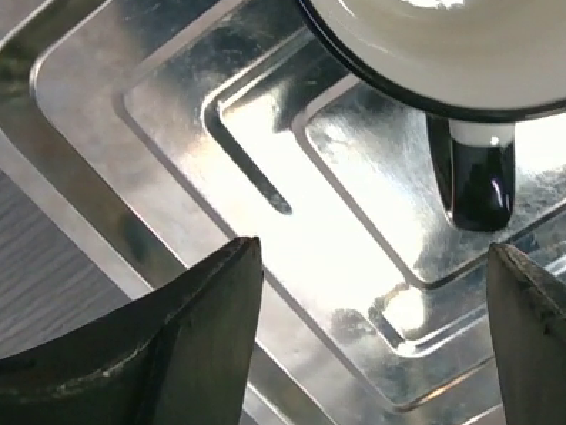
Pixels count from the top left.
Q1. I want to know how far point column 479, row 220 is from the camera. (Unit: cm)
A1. 13.2 cm.

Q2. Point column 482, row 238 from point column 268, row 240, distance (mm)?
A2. 81 mm.

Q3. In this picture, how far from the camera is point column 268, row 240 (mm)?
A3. 238 mm.

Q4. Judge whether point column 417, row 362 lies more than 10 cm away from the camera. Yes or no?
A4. Yes.

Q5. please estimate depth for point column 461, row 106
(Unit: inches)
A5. 4.4 in.

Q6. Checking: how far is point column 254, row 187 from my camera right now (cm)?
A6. 23.0 cm.

